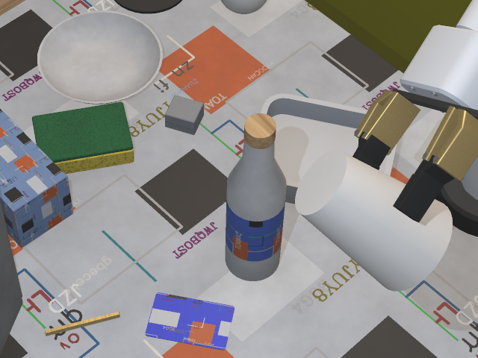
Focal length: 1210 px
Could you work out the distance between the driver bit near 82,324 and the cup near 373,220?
0.43 m
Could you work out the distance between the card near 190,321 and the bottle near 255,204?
0.16 m
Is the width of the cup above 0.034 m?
yes
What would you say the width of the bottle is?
0.06 m
